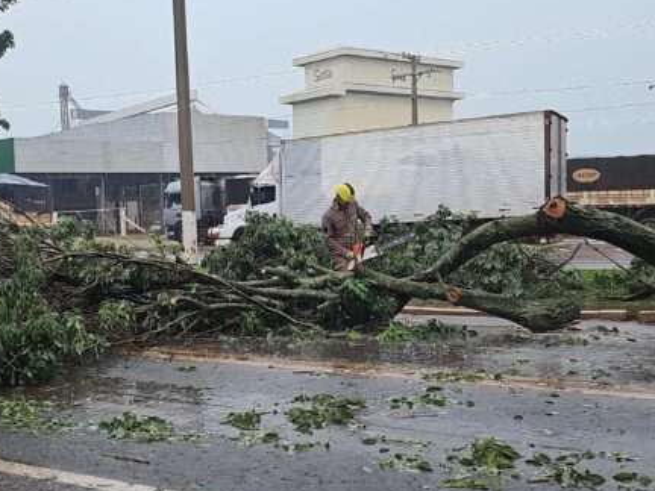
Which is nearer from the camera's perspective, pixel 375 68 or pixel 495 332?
pixel 495 332

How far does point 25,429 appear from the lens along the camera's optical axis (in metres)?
5.72

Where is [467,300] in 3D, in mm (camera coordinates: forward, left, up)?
(8809, -1368, -541)

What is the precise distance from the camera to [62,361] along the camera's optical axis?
772cm

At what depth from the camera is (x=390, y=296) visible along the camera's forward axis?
9428mm

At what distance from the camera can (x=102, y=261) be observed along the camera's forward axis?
895 cm

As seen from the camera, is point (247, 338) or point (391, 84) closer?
point (247, 338)

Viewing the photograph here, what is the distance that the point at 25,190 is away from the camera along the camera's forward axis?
114 feet

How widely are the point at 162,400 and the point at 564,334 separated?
4.44 meters

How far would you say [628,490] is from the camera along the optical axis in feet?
14.8

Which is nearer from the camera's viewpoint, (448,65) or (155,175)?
(155,175)

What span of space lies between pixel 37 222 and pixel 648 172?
2754 centimetres

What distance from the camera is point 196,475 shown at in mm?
4780

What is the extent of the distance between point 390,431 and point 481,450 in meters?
0.67

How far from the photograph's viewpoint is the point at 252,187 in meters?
27.9

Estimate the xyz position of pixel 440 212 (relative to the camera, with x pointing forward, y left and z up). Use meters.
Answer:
(13.16, -1.66, 0.49)

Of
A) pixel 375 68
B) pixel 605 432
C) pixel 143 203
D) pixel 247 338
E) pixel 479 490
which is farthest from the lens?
pixel 375 68

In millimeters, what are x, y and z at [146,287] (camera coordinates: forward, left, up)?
(9135, 1935, -449)

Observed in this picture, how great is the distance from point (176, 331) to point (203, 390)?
2.38 m

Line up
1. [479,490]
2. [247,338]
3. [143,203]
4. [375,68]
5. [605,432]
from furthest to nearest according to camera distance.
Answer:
1. [375,68]
2. [143,203]
3. [247,338]
4. [605,432]
5. [479,490]

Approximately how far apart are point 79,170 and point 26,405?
39.6 metres

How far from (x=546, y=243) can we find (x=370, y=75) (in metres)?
50.3

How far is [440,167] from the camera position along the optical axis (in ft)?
80.8
